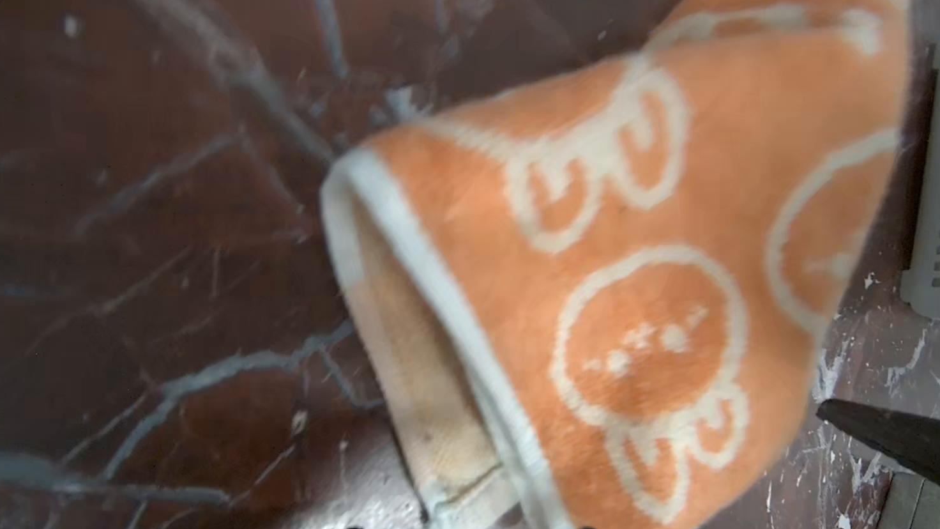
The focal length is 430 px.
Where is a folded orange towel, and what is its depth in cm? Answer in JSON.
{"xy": [625, 260], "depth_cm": 9.9}
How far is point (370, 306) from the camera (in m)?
0.109
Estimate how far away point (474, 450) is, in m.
0.130
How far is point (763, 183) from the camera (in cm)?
9.8
